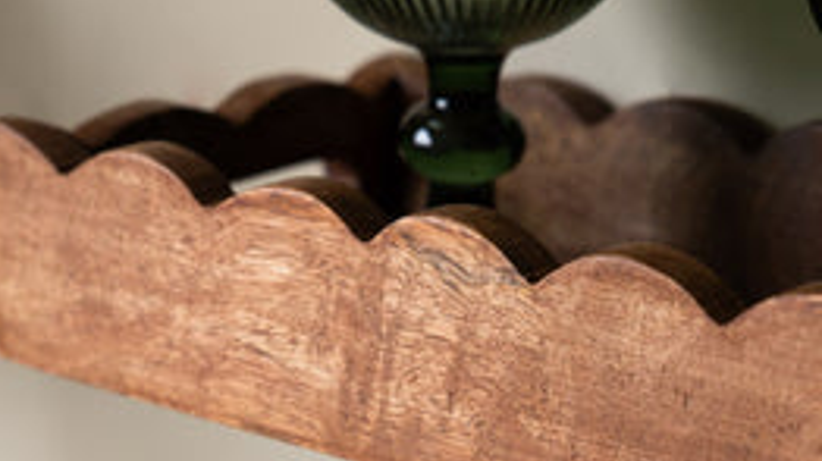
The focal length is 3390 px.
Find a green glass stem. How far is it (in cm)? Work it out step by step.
Position in the image: (462, 130)
Endpoints: (459, 202), (462, 58)
Apparent size = √((462 − 459)² + (202 − 58)²) = 144 px
Actual size ≈ 3.7 cm
Depth = focal length × actual size ÷ apparent size = 3390 × 3.7 ÷ 144 = 87.1 cm
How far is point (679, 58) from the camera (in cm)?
92.2
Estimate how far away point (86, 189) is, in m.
0.83
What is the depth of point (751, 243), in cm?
90.3
